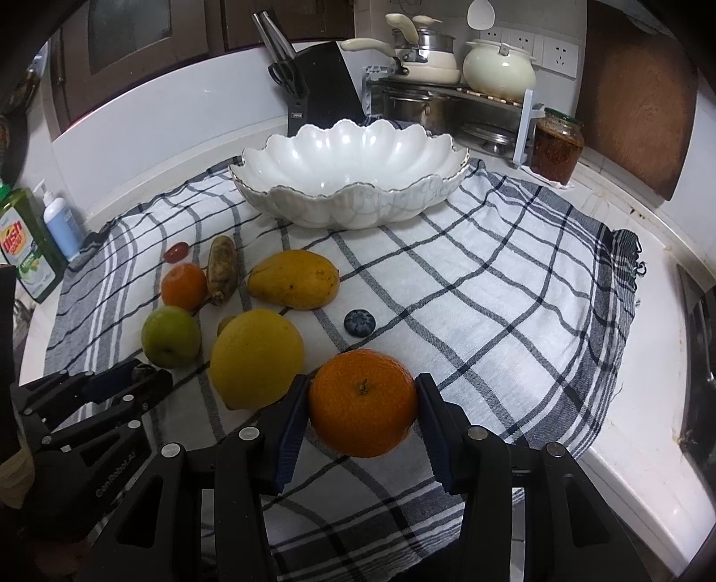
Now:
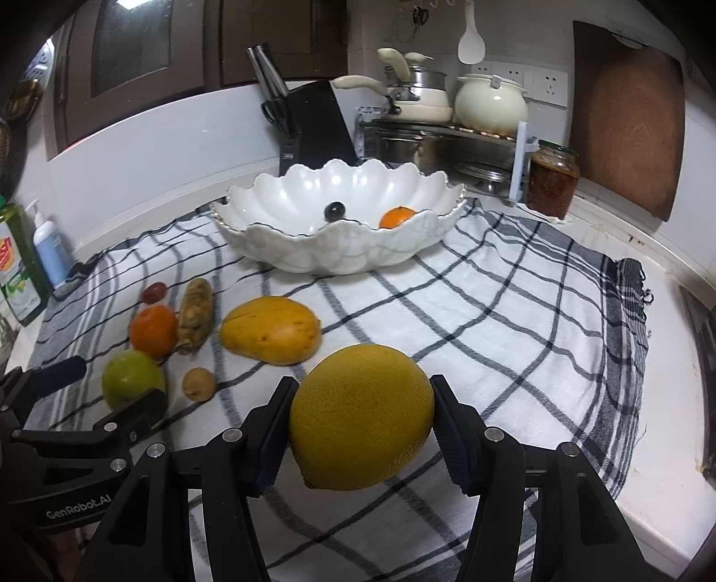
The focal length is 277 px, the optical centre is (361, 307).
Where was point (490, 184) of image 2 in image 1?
[496, 145]
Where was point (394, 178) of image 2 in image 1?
[401, 138]
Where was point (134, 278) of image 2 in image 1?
[152, 241]
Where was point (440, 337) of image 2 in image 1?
[442, 286]
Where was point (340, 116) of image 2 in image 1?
[348, 76]
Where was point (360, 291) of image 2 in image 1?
[371, 244]
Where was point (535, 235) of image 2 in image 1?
[536, 198]
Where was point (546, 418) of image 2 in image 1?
[532, 363]
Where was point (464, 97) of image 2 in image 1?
[472, 61]
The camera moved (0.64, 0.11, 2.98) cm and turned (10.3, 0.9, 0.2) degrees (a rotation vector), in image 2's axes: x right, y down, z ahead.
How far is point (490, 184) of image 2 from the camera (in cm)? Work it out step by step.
In image 1: (496, 145)
Lens distortion: too large to triangulate
Estimated depth ≈ 50.4 cm
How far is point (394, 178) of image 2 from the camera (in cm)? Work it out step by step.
In image 1: (401, 138)
Lens distortion: too large to triangulate
Estimated depth ≈ 37.8 cm
